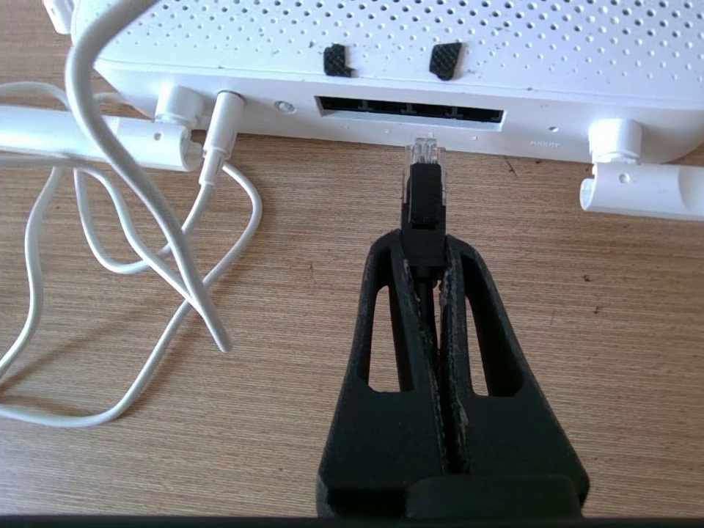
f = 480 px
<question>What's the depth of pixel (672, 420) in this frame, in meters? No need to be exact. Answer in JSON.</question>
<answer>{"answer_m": 0.13}</answer>
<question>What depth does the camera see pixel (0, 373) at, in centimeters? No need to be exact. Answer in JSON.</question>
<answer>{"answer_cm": 18}</answer>
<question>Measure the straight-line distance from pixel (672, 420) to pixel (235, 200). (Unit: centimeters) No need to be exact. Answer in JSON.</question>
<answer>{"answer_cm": 16}</answer>
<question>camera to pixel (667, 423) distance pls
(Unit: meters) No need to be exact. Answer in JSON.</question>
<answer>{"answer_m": 0.13}</answer>
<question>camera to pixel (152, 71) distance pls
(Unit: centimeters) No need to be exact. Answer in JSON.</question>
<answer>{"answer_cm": 14}</answer>
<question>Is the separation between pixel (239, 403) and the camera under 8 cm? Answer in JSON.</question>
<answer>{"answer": false}</answer>
